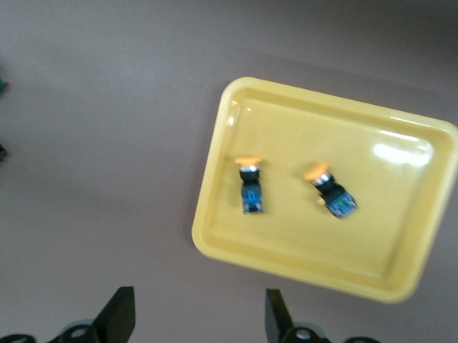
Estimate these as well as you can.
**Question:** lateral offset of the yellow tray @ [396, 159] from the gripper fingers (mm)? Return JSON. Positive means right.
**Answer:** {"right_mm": 267}

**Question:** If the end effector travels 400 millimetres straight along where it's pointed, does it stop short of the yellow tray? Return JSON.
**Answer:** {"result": false}

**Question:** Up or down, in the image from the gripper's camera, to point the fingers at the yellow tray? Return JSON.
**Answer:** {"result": "up"}

